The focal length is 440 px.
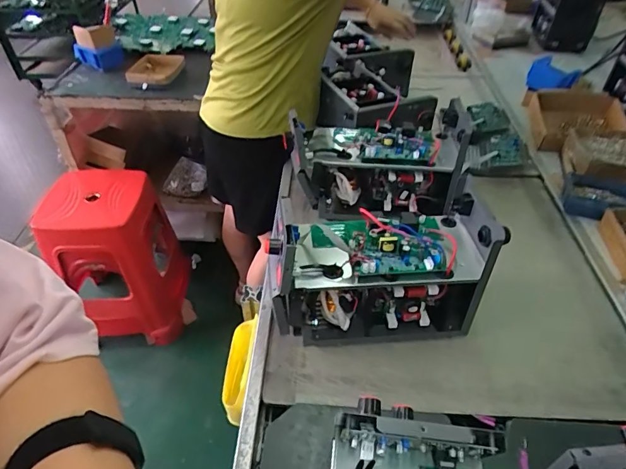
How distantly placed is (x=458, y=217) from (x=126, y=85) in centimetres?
113.4

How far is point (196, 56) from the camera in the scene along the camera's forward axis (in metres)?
1.532

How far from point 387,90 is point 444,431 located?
87.5 cm

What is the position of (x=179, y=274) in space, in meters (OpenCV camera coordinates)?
(-0.528, 0.159, 1.745)

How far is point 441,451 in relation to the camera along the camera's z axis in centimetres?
42.9

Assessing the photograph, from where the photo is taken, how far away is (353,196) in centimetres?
93.2

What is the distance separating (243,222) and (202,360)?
64.2cm

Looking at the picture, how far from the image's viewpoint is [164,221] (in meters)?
1.583

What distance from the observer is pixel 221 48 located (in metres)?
1.021

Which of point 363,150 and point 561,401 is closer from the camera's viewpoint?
point 561,401

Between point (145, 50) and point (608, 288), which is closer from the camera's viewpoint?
point (608, 288)

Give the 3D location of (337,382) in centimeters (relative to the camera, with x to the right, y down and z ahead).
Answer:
(3.9, 23.2, 68.9)

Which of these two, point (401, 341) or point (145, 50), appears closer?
point (401, 341)

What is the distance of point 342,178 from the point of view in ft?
2.907

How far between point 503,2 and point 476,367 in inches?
78.25

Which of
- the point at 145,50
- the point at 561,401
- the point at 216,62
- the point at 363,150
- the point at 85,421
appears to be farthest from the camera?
the point at 145,50

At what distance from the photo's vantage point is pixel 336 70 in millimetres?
1221

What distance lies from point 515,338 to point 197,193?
1.213m

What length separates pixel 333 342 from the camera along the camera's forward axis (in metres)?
0.718

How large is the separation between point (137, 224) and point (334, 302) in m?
0.960

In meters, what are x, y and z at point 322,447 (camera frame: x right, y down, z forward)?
(0.012, 0.289, 0.597)

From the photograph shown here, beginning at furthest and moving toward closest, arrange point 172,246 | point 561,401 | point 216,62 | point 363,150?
point 172,246, point 216,62, point 363,150, point 561,401

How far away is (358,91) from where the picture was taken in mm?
1118
